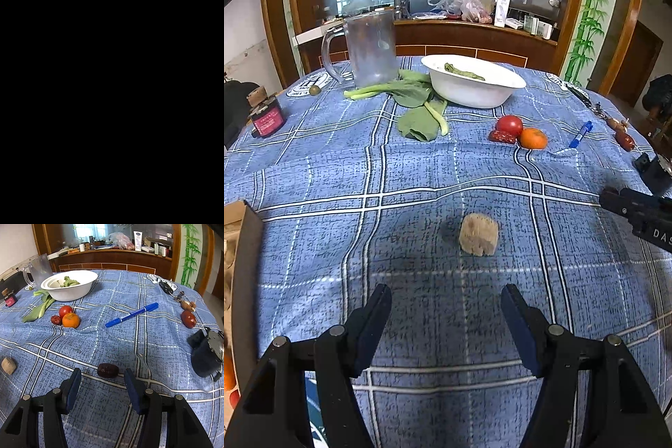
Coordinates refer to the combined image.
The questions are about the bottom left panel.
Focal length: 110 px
From the lens, the blue pen near (132,315) is about 20.0 cm away.
Depth comparison of the spot at pixel (70,386) and the red date near (56,320): the farther is the red date near (56,320).
Depth comparison of the tomato near (65,311) and the dark brown date near (108,370): the farther is the tomato.
